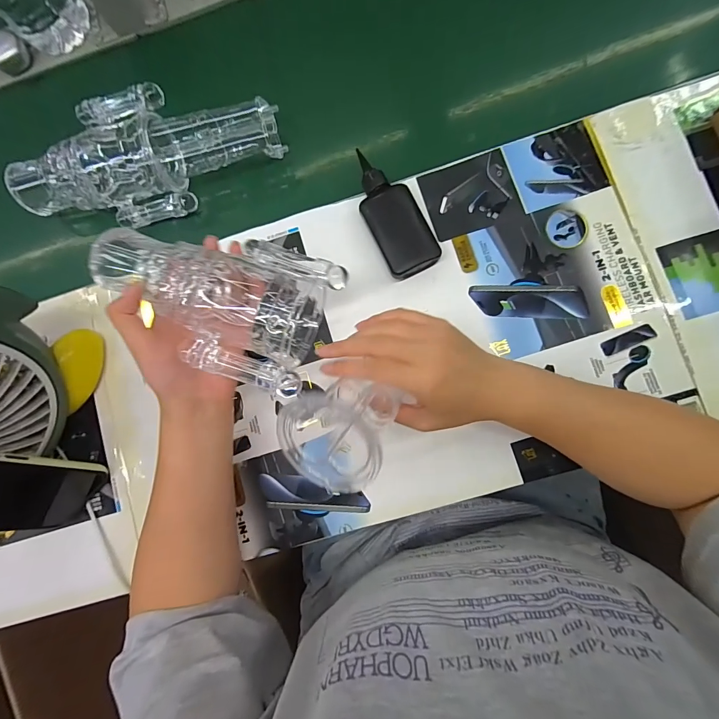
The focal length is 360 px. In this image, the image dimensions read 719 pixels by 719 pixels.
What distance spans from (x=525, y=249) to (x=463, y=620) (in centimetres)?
33.5

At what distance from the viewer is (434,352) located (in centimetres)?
26.7

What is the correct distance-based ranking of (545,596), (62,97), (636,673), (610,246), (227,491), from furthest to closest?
(62,97), (610,246), (227,491), (545,596), (636,673)

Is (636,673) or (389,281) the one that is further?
(389,281)

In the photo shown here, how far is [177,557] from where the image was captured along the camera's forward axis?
29.1 cm

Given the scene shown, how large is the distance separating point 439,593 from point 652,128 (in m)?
0.489

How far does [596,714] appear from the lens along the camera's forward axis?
7.51 inches

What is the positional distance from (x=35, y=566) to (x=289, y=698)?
46.8 cm

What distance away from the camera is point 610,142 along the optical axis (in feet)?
1.225

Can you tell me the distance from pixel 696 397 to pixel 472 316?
0.728 feet

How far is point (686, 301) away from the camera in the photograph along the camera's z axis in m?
0.351

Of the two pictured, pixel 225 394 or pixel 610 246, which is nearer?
pixel 225 394

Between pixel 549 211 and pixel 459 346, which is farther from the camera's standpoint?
pixel 549 211

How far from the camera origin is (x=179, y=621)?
292 mm

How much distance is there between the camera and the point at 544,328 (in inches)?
14.28

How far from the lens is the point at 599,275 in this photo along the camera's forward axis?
0.365 metres

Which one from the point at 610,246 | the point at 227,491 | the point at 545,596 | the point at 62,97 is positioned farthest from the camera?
the point at 62,97

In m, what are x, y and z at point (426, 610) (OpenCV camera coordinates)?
(0.049, 0.184, 0.264)

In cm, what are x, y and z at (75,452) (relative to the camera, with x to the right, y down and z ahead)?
(-31.3, 10.2, 39.6)

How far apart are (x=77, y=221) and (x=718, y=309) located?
713 millimetres

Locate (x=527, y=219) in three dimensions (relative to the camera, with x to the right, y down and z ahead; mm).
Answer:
(174, -145, 374)

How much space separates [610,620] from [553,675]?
0.054 metres

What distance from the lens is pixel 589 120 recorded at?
37.8 cm
